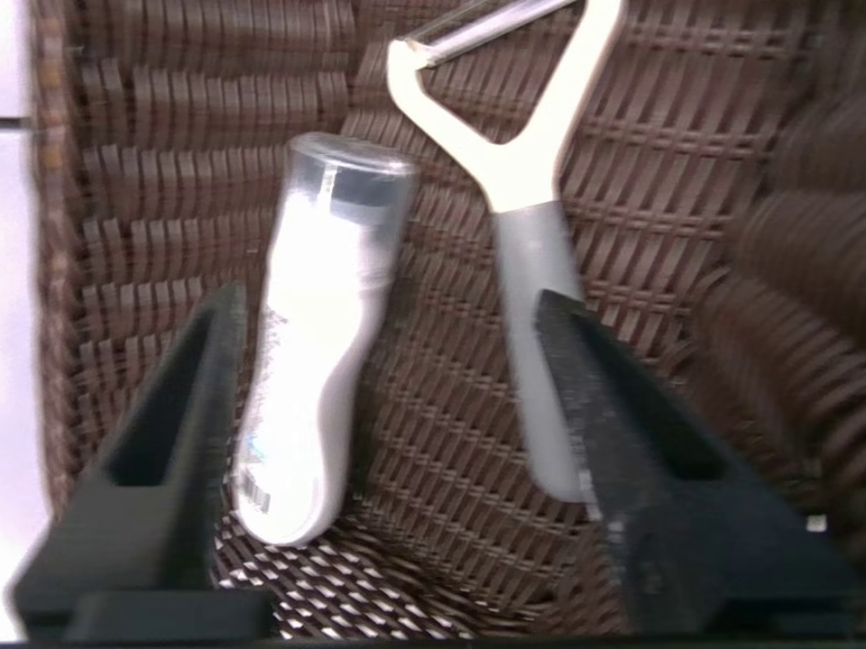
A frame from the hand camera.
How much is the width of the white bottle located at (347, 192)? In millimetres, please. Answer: 37 mm
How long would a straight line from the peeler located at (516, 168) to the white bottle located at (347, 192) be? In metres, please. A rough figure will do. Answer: 0.05 m
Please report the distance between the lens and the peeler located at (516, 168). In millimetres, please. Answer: 154 mm
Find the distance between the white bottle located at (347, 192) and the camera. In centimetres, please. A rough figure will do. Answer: 17 cm
